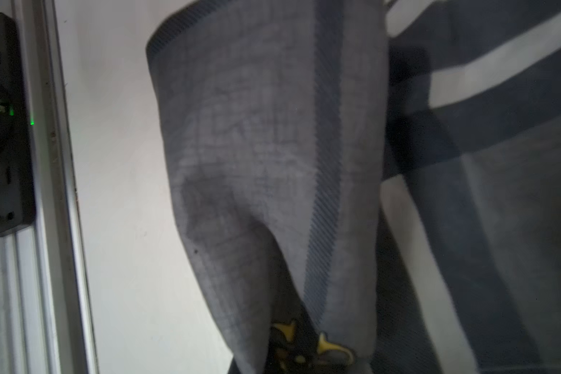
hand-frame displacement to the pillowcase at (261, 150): right: 0 centimeters, up: 7 centimeters and forward: 1 centimeter
